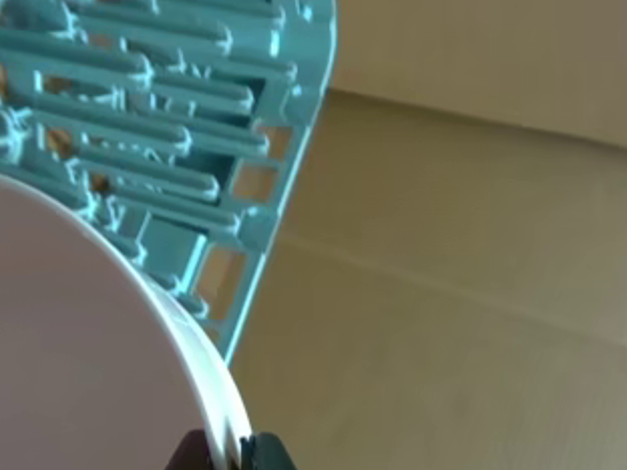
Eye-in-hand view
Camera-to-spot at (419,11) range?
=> 22.4 inches.
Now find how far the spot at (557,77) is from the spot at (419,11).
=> 5.7 inches.
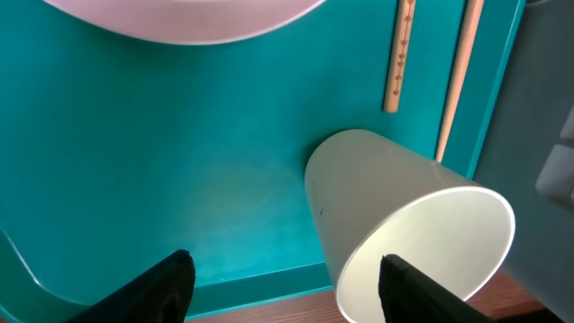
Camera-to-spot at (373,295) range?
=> 5.3 inches.
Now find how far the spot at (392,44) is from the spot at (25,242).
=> 9.2 inches.
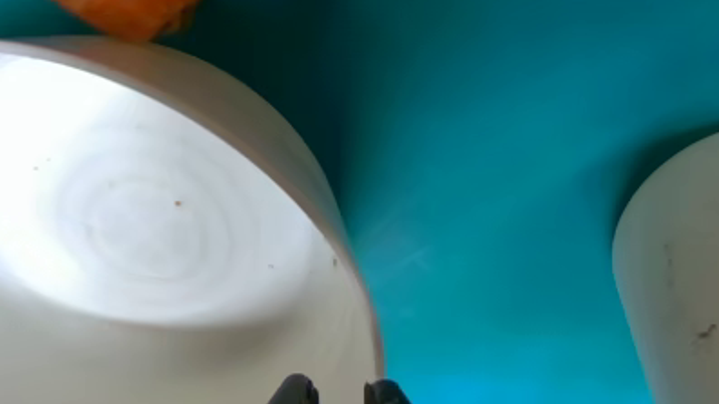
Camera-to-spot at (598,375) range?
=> 6.5 inches.
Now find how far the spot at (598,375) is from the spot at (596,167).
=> 2.6 inches.
